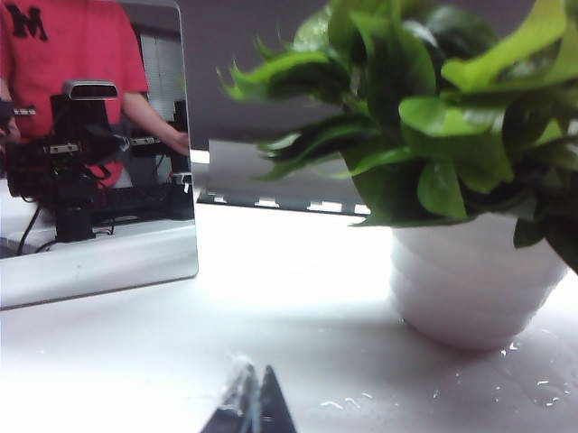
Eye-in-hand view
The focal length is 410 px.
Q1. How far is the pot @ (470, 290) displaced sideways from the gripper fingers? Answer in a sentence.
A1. The sideways correction needed to align the end effector with the pot @ (470, 290) is 13.1 centimetres right.

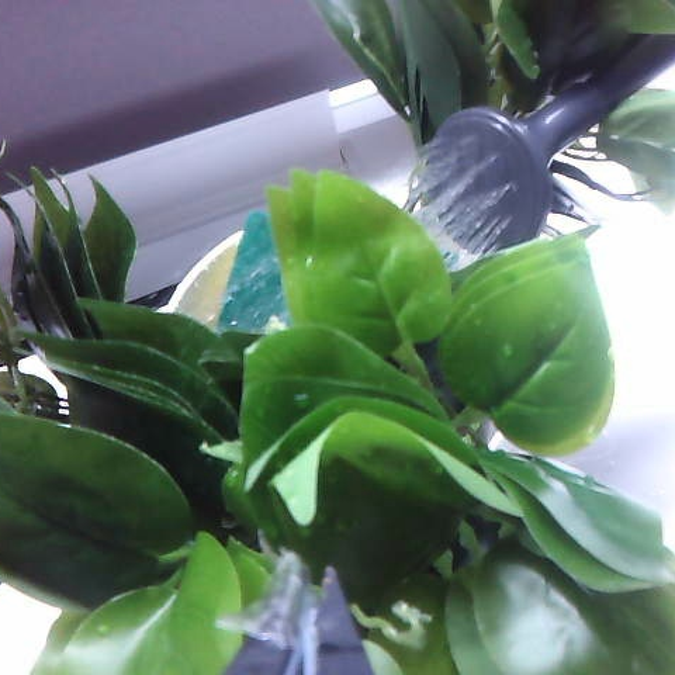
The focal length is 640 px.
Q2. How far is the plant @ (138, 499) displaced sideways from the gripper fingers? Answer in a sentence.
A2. The sideways correction needed to align the end effector with the plant @ (138, 499) is 4.4 centimetres left.

